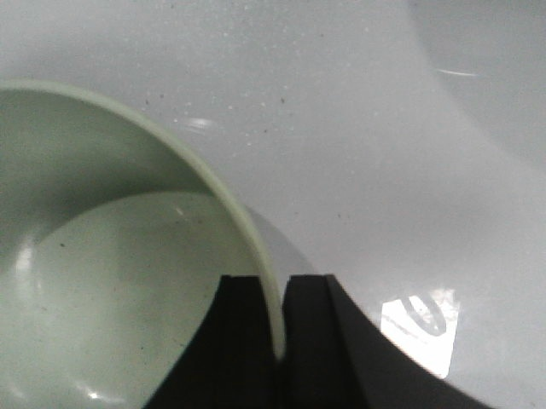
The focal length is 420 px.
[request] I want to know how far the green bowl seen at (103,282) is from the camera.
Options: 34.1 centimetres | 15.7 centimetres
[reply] 15.7 centimetres
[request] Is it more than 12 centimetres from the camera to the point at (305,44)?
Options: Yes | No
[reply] Yes
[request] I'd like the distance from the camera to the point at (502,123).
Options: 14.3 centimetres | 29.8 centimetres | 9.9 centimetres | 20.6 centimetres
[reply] 14.3 centimetres
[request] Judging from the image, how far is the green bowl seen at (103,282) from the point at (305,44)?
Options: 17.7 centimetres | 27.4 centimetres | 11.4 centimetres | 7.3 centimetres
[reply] 11.4 centimetres
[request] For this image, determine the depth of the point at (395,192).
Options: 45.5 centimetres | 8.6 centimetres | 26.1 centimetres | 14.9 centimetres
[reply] 14.9 centimetres
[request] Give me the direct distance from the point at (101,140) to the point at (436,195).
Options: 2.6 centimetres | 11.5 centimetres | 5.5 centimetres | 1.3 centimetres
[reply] 11.5 centimetres
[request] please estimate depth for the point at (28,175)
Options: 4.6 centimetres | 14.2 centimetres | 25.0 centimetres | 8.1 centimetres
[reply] 14.2 centimetres
